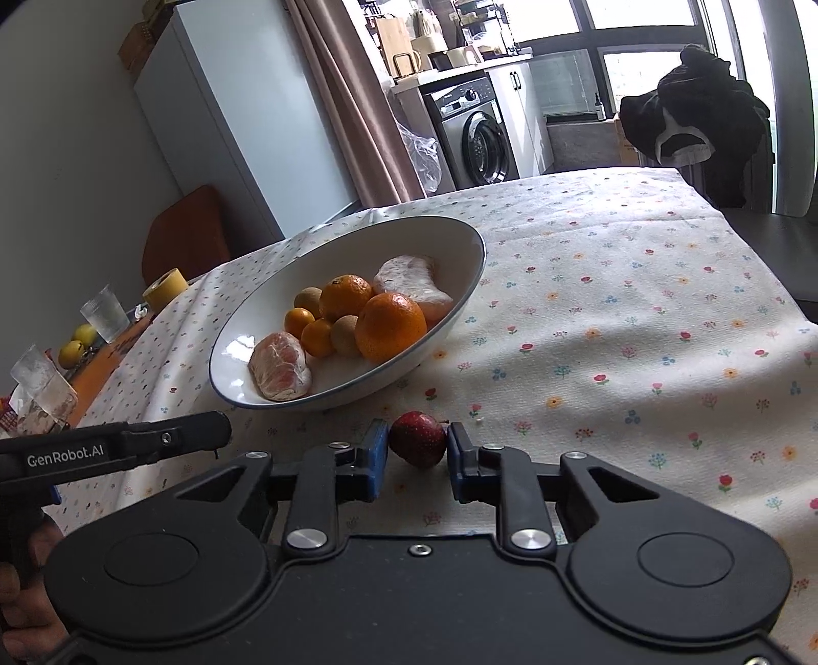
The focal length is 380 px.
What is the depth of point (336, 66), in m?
0.964
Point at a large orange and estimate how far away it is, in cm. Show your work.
Position in the image: (390, 324)
Opposite edges: (357, 344), (417, 304)
Apparent size = √((417 − 357)² + (344 − 304)²) = 72 px
True size ≈ 4.0 cm
Depth = focal length × true size / apparent size = 380 × 4.0 / 72 = 21.1 cm
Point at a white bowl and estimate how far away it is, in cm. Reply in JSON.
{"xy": [455, 248], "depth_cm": 26.1}
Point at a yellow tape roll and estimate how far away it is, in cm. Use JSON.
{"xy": [172, 282], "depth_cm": 52.6}
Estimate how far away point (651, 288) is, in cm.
20.0
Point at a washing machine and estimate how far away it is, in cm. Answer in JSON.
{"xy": [464, 111], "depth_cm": 154.1}
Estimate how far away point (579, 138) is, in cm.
221.3
